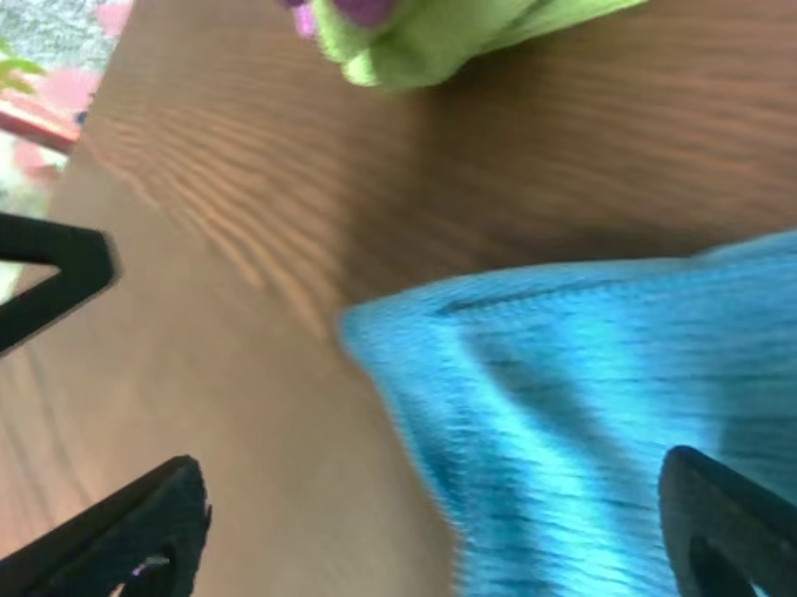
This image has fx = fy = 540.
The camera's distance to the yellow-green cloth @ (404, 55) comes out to 0.22 metres.
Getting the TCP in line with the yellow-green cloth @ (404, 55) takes 0.01 metres left and 0.07 metres up.
